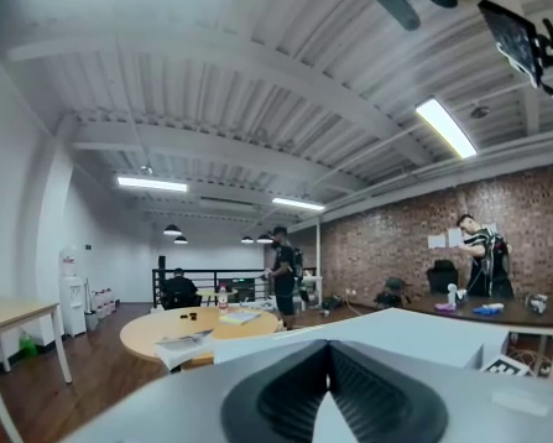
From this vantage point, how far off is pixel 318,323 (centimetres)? The camera is 279.2 cm from pixel 318,323.
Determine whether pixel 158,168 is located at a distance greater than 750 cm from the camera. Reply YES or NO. NO
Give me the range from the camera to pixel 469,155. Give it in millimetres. Around 1370 mm.
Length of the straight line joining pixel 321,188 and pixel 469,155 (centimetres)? About 296.5 cm, straight-line.
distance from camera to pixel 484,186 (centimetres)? Estimated at 170.2 cm.
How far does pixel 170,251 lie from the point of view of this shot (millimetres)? Roughly 4846 mm.
